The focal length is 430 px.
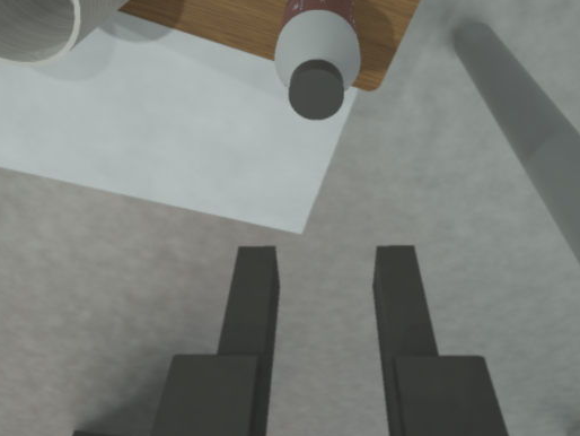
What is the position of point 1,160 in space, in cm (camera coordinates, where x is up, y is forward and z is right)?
(6.0, 46.1, -29.9)

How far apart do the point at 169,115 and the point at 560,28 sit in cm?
95.6

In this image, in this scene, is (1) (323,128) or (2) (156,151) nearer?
(1) (323,128)

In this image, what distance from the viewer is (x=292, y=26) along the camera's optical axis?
0.24m

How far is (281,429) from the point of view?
2.52 metres

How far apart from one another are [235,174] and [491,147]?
0.95m

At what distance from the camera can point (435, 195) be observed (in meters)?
1.29

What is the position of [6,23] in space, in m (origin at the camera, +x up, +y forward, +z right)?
(0.129, 0.287, -0.186)

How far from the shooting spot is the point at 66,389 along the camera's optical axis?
90.67 inches

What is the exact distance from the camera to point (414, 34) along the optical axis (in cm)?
96.6

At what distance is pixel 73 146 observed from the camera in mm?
442

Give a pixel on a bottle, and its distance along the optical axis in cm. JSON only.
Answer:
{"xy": [317, 46], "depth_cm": 23.3}

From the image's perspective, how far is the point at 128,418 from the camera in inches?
98.98

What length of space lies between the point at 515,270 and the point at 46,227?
5.289 feet

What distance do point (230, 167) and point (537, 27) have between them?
878 millimetres

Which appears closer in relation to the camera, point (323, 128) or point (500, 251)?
point (323, 128)

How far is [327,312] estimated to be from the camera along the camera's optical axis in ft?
5.66
